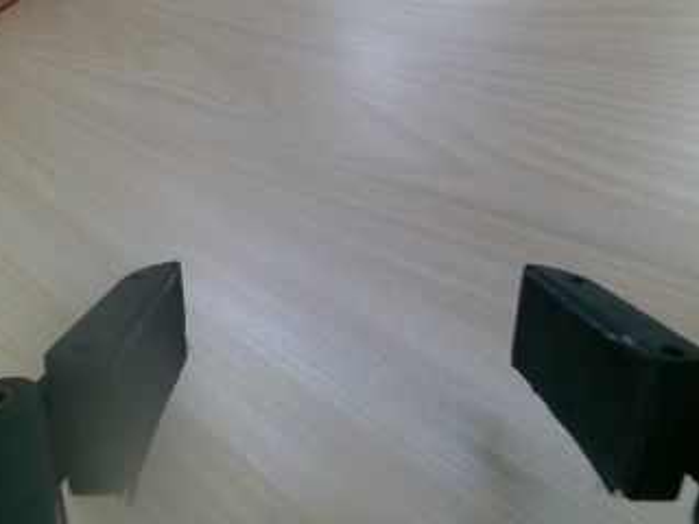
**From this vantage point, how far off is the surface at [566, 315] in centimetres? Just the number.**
8.5

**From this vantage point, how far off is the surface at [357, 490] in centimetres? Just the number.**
13.1

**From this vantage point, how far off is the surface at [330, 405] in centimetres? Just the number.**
14.6

